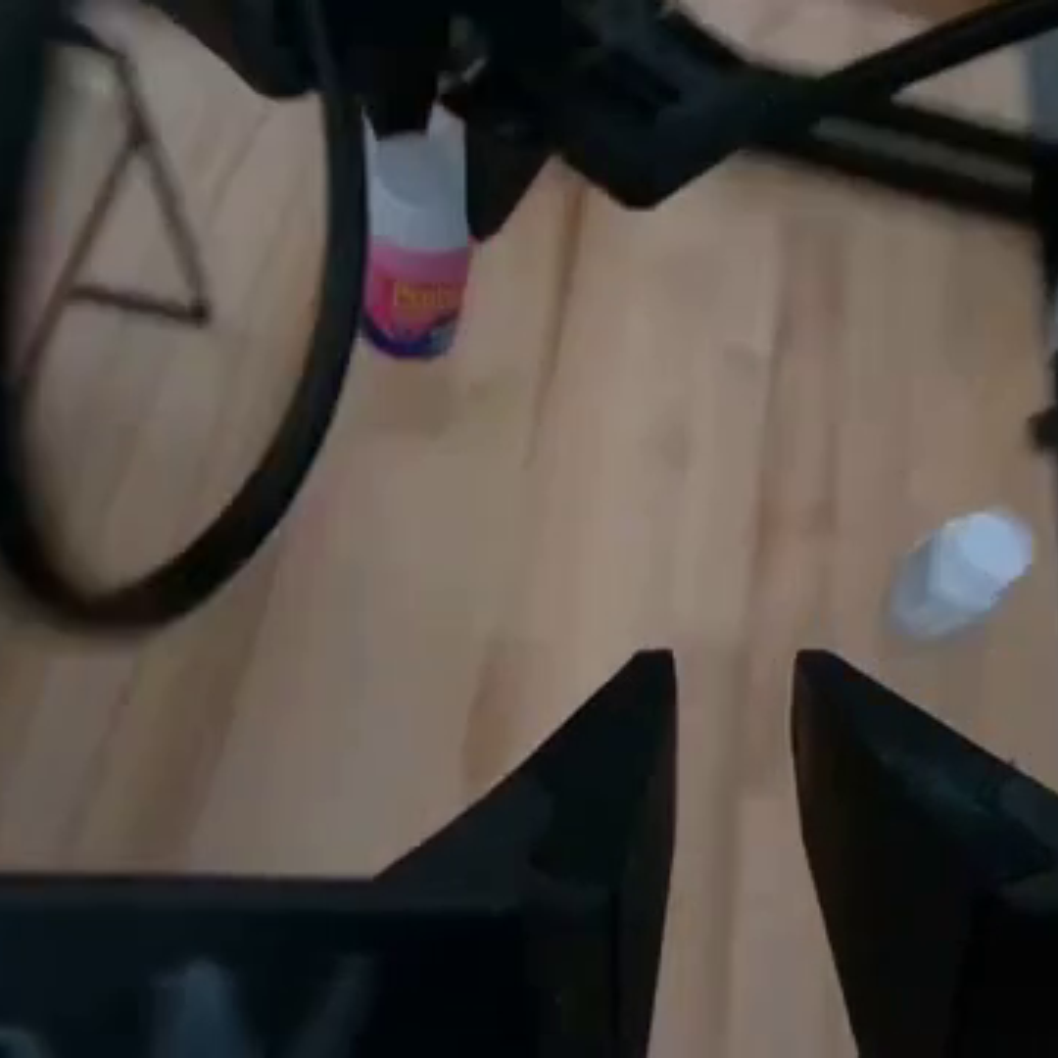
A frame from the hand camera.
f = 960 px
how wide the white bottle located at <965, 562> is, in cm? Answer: Around 4.8 centimeters
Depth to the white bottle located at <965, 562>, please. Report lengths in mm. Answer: Around 478 millimeters
